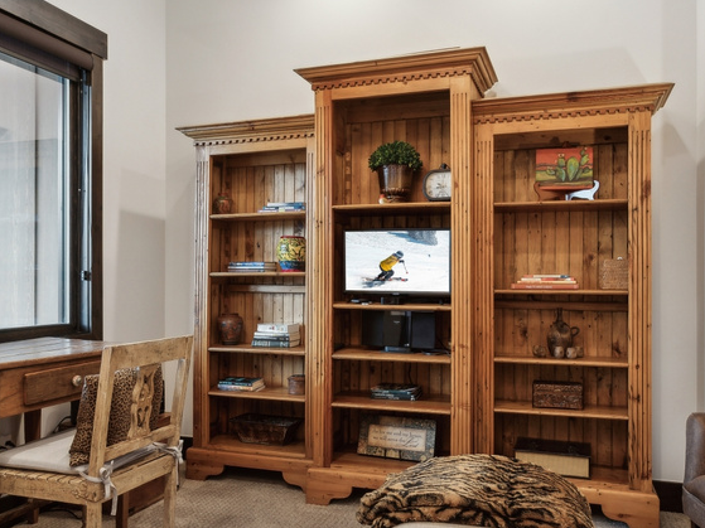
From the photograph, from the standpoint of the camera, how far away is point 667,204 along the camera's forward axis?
3142 millimetres

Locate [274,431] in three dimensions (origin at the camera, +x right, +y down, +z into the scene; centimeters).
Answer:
(-46, 100, 353)

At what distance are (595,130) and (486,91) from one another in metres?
0.69

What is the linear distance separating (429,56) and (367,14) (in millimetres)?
928

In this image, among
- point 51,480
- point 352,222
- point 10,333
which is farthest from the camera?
point 352,222

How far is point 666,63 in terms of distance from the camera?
318cm

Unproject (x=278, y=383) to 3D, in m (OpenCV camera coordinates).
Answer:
(-0.47, 0.77, 3.78)

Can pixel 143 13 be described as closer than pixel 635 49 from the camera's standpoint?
No

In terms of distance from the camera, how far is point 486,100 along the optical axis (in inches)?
124

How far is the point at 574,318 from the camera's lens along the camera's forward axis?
3.22 meters

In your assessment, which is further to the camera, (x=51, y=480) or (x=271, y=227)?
(x=271, y=227)

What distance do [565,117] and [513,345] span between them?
1.24 meters

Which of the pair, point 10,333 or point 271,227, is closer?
point 10,333

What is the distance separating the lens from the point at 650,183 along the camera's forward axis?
2830 mm

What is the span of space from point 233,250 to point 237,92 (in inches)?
41.2

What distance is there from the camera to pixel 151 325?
13.2ft

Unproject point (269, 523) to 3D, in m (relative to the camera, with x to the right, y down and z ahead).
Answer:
(-0.40, 1.25, 2.84)

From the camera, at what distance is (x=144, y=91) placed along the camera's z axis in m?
4.02

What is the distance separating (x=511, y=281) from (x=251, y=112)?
2000 millimetres

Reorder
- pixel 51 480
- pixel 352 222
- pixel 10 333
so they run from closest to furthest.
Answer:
pixel 51 480 < pixel 10 333 < pixel 352 222

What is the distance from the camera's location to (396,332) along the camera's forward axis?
3.29m

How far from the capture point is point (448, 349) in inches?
129

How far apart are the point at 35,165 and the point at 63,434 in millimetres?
1582
